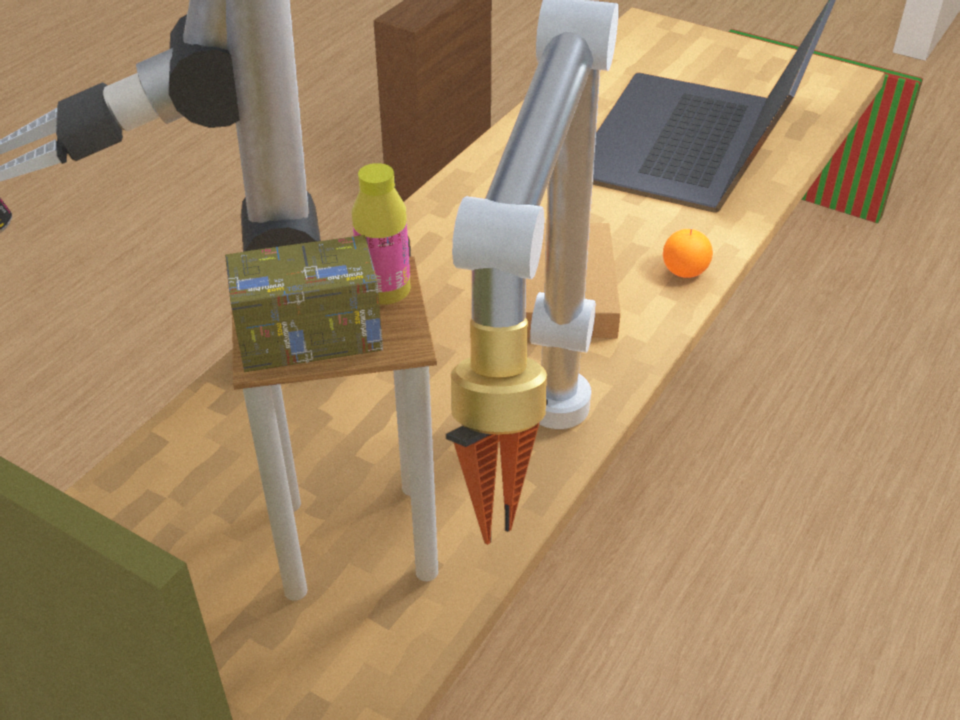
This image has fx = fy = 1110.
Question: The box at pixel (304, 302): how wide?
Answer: Somewhere near 11.9 centimeters.

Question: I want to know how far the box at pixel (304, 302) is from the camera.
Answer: Estimated at 91.0 centimeters.

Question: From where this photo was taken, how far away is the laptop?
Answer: The depth is 180.3 centimeters.

